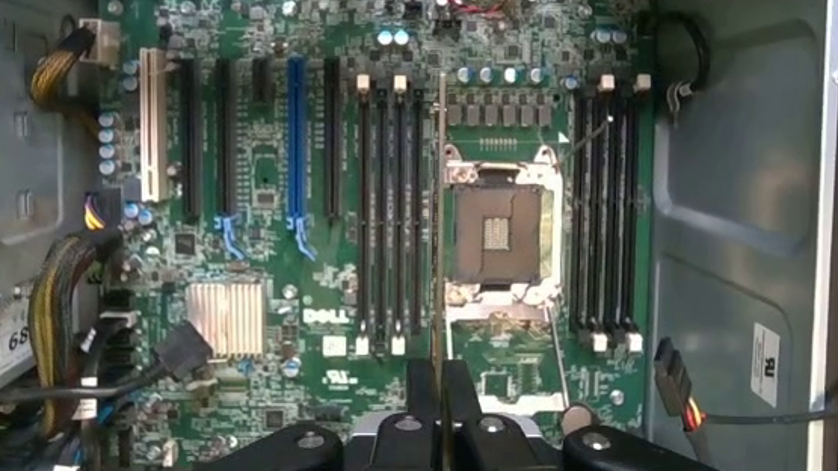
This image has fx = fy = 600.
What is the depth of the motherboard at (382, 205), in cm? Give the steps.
Physical span ≈ 30.9 cm
Edge pixels: (121, 222), (648, 188)
Span in pixels = √((648 - 121)² + (222 - 188)²) = 528 px
Distance from the camera = focal length × physical span / span in pixels = 600 × 30.9 / 528 = 35.1 cm
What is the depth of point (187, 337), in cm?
30.7
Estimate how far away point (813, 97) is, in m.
0.216
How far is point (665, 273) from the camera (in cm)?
33.9
